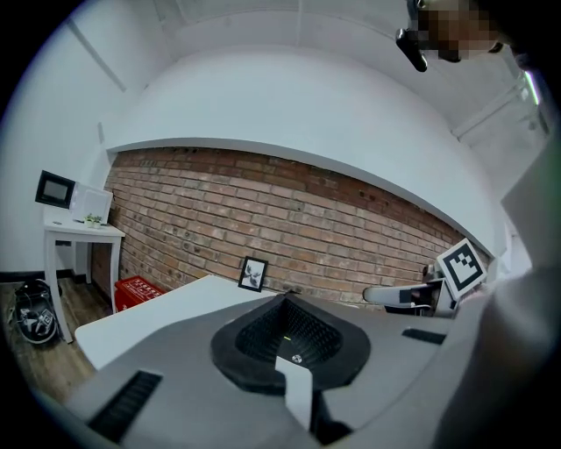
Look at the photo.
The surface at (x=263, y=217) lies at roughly 661 mm from the camera.
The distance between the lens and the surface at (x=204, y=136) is 567 mm.
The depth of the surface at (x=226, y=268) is 624 mm.
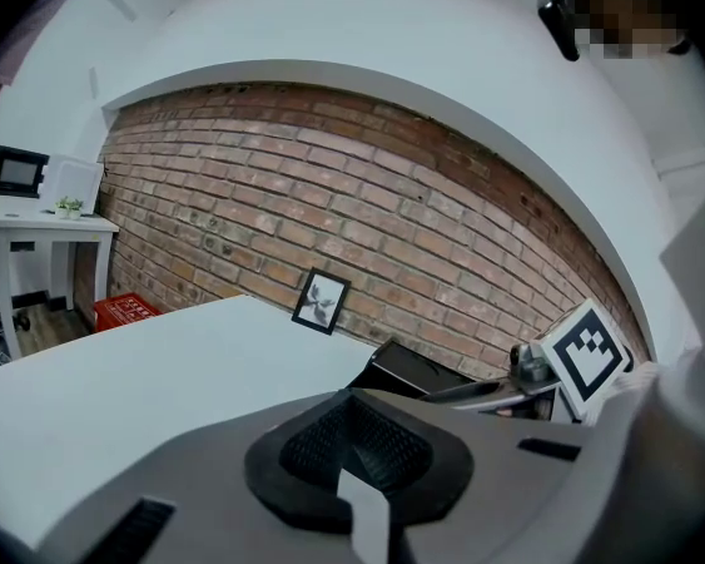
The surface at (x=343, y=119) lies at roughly 478 mm from the camera.
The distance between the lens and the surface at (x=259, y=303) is 486 mm.
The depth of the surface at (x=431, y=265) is 503 mm.
